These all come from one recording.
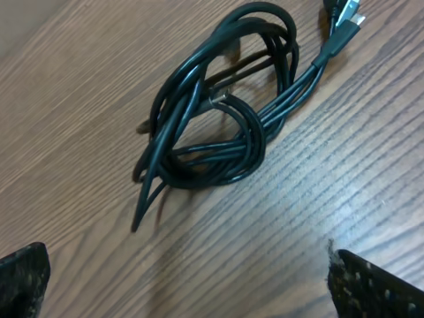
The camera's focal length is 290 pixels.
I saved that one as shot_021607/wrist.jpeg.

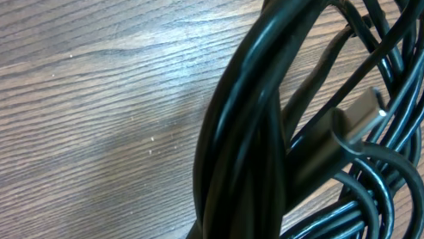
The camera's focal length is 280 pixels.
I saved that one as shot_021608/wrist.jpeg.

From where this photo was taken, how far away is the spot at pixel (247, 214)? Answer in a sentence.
The distance from the camera to the spot at pixel (247, 214) is 6.0 centimeters.

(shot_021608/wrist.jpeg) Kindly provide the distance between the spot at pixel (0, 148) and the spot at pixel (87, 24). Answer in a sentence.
Measured point to point, the spot at pixel (0, 148) and the spot at pixel (87, 24) are 11.2 centimeters apart.

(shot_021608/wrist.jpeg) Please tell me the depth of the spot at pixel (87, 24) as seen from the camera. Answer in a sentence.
The spot at pixel (87, 24) sits 22.5 centimeters from the camera.

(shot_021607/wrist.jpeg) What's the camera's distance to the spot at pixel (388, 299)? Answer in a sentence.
In camera coordinates, the spot at pixel (388, 299) has a depth of 7.2 centimeters.

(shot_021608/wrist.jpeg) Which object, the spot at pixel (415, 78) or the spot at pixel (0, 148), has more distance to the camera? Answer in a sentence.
Of the spot at pixel (415, 78) and the spot at pixel (0, 148), the camera is farther from the spot at pixel (0, 148).

